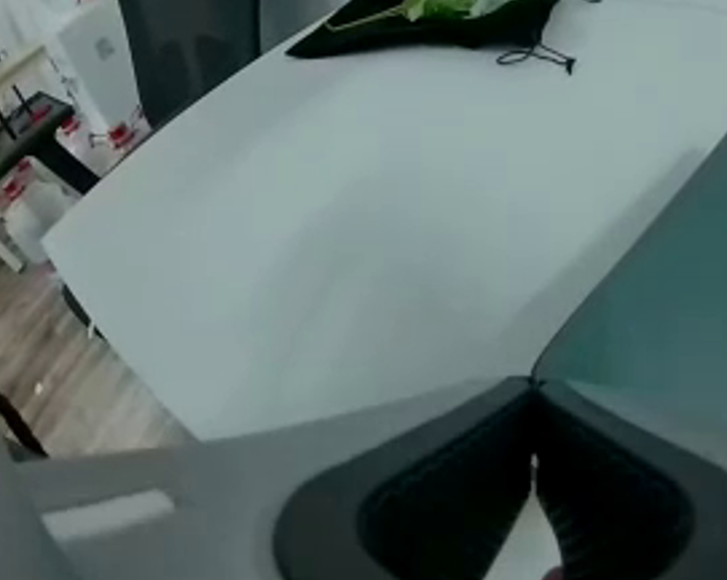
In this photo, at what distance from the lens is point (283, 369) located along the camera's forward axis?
0.777 ft

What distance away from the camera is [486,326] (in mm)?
202

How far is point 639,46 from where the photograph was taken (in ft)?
0.934

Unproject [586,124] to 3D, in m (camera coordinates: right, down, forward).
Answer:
(0.158, -0.120, 0.251)

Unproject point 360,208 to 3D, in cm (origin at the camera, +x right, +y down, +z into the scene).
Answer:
(-0.3, -5.4, 28.3)

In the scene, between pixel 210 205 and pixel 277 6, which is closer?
pixel 210 205

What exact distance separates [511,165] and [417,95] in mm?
140

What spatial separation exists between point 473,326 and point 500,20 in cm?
30.7

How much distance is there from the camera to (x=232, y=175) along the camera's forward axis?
0.363m

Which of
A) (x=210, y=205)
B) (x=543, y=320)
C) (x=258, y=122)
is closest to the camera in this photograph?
(x=543, y=320)

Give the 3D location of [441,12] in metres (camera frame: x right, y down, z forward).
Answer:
(0.063, -0.296, 0.374)

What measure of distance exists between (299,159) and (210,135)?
14.1cm

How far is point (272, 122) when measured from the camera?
1.294 ft

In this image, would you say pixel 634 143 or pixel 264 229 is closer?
pixel 634 143

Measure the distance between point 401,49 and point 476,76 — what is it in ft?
0.410

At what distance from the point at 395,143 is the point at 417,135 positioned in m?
0.018

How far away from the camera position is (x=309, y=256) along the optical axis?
10.80 inches

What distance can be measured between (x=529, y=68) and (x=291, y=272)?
273 millimetres

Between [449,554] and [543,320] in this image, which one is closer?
[449,554]

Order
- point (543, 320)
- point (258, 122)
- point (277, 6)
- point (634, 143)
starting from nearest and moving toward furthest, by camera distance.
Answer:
point (543, 320), point (634, 143), point (258, 122), point (277, 6)

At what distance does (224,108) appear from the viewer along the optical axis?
17.78 inches

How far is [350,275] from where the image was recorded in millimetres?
254

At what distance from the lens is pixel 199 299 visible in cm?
29.1
